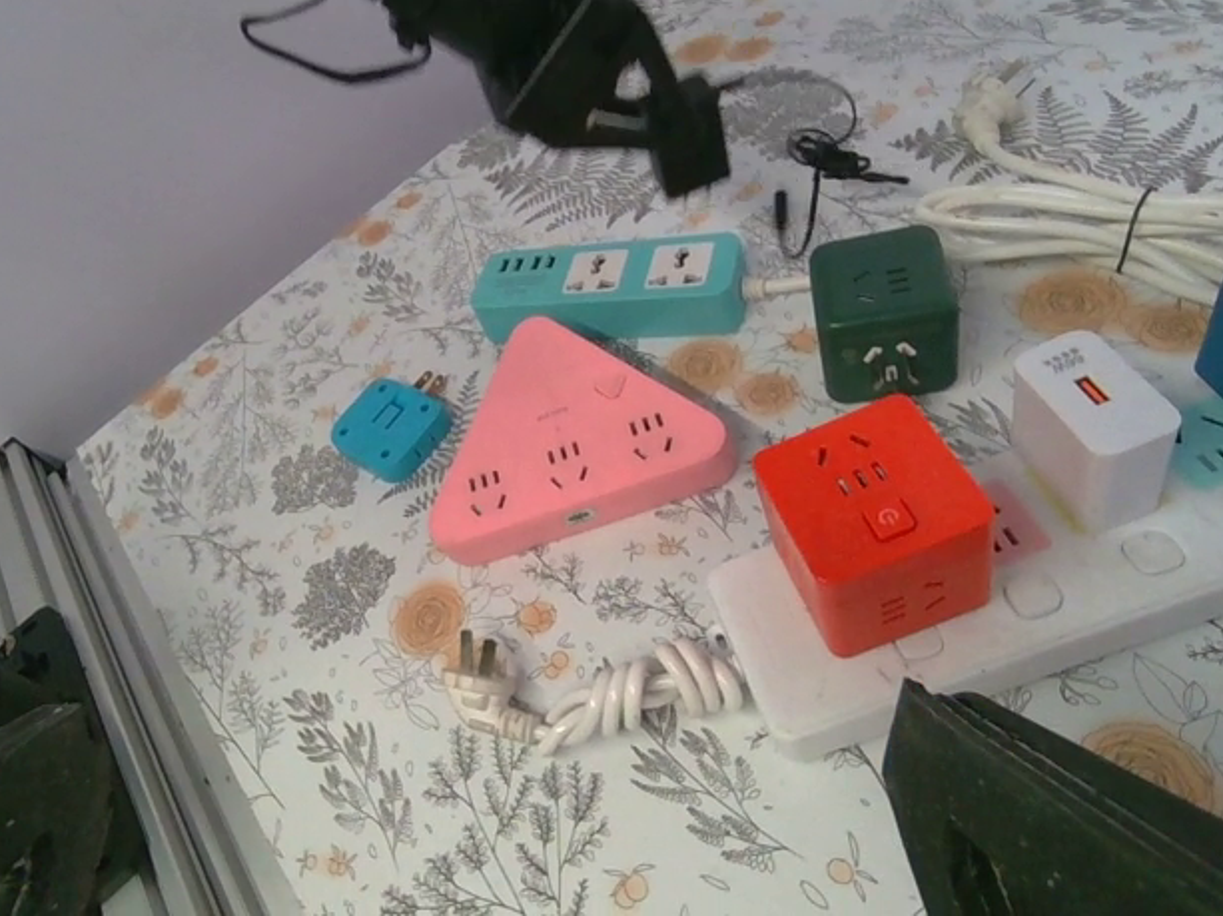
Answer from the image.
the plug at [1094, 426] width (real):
6.6cm.
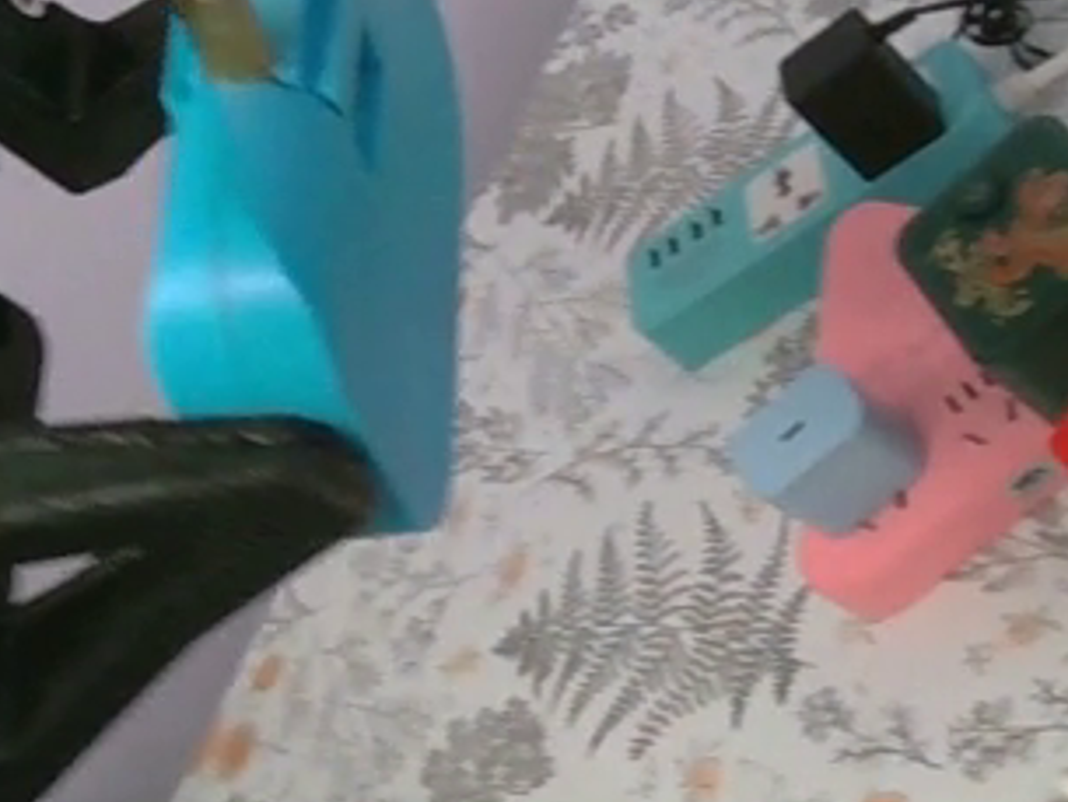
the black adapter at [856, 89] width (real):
3.8cm.
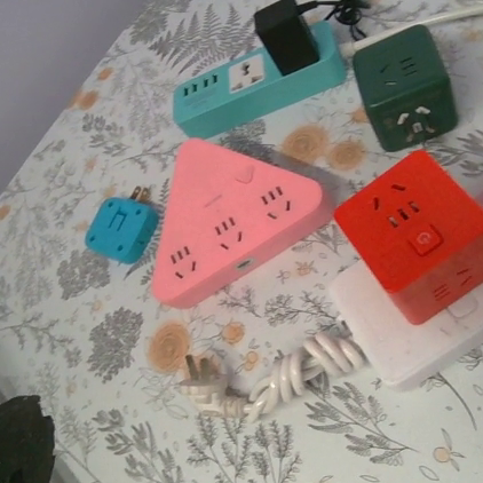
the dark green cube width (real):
5.5cm.
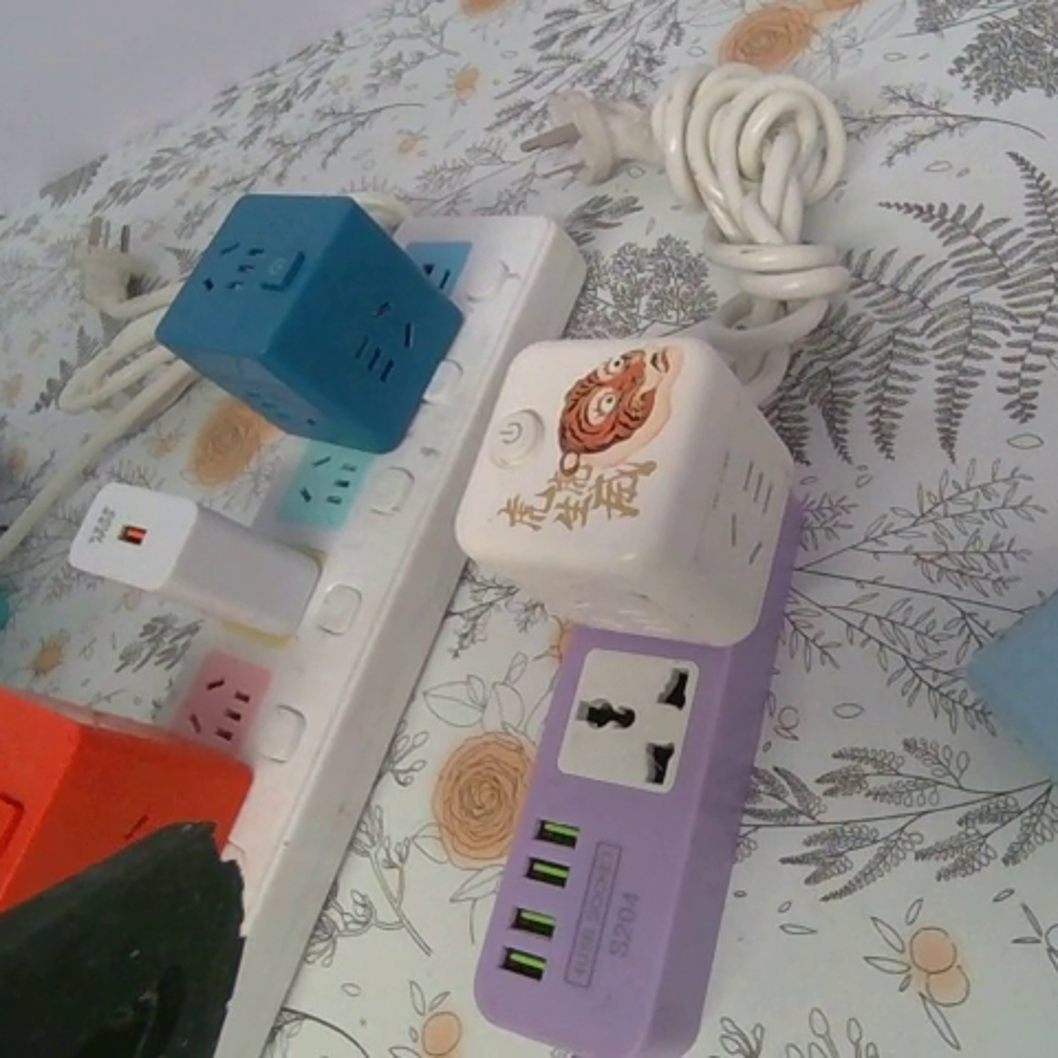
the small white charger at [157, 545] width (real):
2.7cm.
